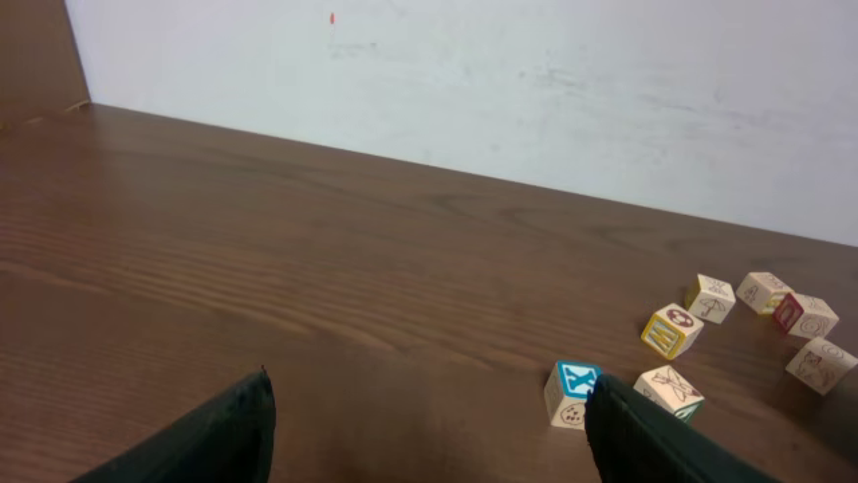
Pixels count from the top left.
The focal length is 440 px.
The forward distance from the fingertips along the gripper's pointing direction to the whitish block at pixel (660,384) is 15 cm.
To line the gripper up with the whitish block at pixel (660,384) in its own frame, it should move 15 cm to the right and 14 cm down.
